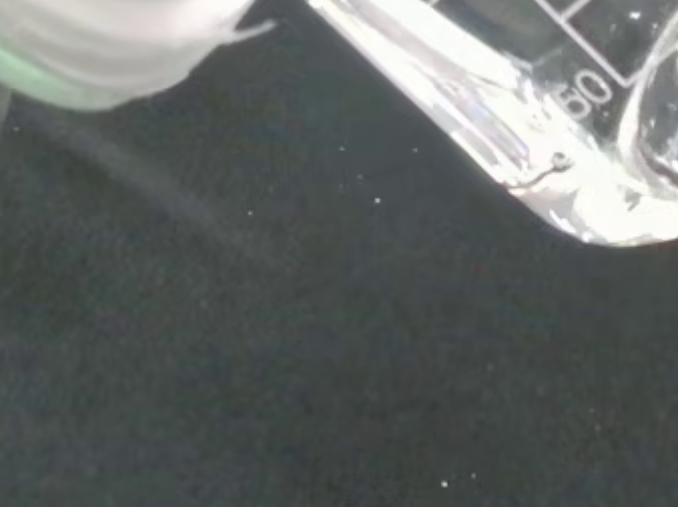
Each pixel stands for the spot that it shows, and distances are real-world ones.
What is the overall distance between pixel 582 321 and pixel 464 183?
44 millimetres

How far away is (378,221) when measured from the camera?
0.277 m

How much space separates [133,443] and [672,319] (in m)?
0.146

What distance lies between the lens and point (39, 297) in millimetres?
225

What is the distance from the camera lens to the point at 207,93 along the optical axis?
28.0 cm

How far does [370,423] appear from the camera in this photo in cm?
23.9

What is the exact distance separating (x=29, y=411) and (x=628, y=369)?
0.139 metres

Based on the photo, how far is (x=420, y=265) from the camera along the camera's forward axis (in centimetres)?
27.4

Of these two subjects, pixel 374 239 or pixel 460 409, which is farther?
pixel 374 239

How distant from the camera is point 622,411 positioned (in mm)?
271

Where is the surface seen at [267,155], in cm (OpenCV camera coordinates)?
(-1.6, -2.2, 27.6)

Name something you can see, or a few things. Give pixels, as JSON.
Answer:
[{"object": "held beaker", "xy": [608, 55]}]

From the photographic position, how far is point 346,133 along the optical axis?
293 millimetres

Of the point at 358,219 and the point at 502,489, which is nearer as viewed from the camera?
the point at 502,489

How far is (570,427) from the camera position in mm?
261

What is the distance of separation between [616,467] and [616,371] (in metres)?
0.027

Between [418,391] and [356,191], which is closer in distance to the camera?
[418,391]

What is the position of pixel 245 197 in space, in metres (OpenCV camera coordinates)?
(-0.020, -0.012, 0.264)
